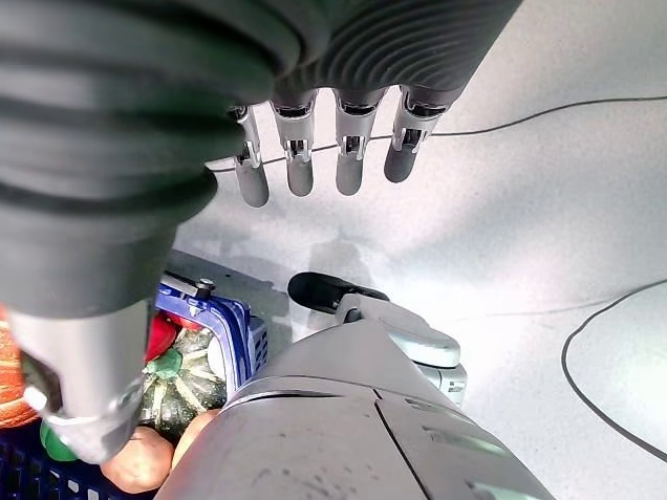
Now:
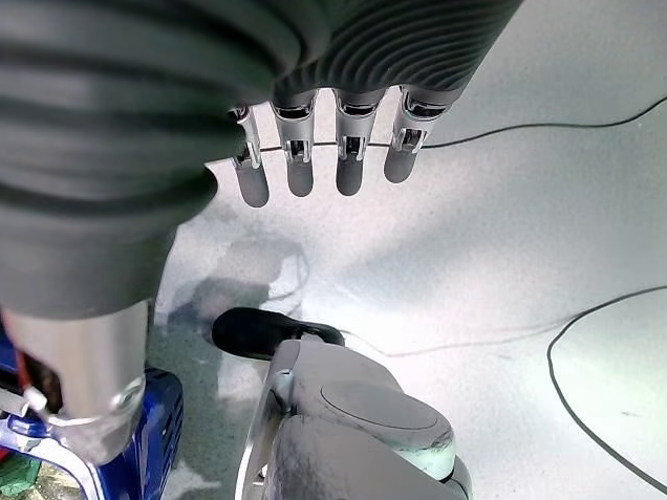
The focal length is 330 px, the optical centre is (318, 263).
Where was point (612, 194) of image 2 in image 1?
out of view
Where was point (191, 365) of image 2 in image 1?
[272, 315]
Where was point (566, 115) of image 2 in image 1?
[628, 89]
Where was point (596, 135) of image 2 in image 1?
[662, 107]
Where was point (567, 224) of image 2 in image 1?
[625, 200]
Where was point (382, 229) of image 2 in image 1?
[428, 209]
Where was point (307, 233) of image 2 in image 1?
[362, 214]
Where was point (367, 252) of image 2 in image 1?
[414, 229]
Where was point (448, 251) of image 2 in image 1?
[492, 227]
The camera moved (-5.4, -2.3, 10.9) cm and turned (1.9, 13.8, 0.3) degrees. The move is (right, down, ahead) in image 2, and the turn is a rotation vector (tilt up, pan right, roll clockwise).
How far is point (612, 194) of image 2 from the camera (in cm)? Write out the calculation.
Same point in image 1: out of view, so can't triangulate
Depth by eye ≈ 59.6 cm
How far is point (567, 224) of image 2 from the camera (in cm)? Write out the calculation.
Same point in image 1: (625, 200)
Lens distortion: small
Corrected for the turn = (625, 200) rotated by (-1.9, -13.8, -0.3) degrees = (501, 219)
Parallax in x = 501 - 567 = -66 px
Pixels from centre = 501 - 318 = 183 px
Depth = (focal length * move right - pixels from centre * move ahead) / parallax = (330 * (-5.4) - 183 * 10.9) / (-66) = (-1782 - 1994.7) / (-66) = -3776.7 / (-66) = 57.2 cm
